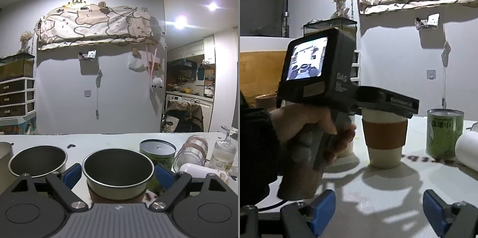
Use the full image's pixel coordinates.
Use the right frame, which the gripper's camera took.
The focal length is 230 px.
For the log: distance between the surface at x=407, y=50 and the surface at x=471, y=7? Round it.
Best guess: 0.5 m.
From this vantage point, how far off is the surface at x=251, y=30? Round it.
Around 1.3 m.
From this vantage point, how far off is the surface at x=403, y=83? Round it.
Depth: 1.3 m.
